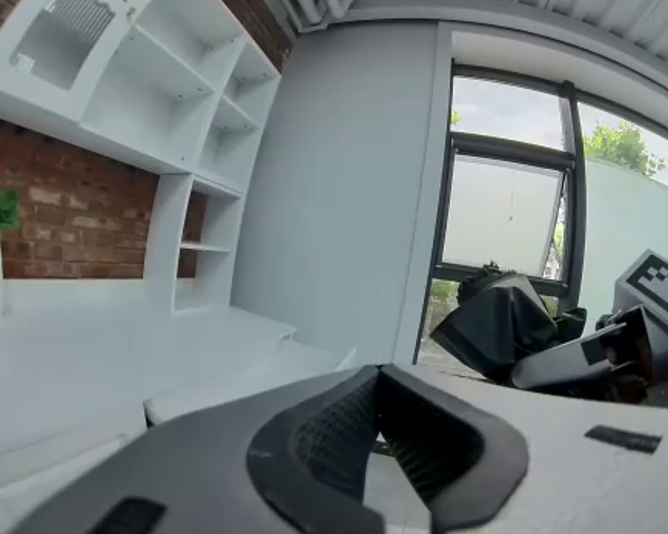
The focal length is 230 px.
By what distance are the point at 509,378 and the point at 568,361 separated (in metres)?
0.053

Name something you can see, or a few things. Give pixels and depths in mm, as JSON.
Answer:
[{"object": "umbrella", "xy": [493, 324], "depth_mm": 165}]

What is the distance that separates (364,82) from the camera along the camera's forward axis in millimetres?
1188

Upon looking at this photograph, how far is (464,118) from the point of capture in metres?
1.299

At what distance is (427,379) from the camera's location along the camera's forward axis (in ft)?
0.288

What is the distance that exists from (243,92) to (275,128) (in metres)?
0.343

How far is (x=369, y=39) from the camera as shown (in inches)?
46.90

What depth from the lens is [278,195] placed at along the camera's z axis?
4.409ft

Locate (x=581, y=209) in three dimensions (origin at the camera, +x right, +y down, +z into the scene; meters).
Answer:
(1.566, -0.359, 0.956)

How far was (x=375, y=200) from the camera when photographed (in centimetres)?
116.1

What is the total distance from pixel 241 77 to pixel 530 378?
155.3cm

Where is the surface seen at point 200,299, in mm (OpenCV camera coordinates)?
(-614, 153, 1022)

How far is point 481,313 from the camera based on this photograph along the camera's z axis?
0.173 meters

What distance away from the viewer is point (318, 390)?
8.5 cm

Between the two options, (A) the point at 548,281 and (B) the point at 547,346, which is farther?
(A) the point at 548,281

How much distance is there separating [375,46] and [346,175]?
1.005 meters

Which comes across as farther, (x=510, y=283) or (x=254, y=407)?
(x=510, y=283)

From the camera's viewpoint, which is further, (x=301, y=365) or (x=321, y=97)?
(x=321, y=97)
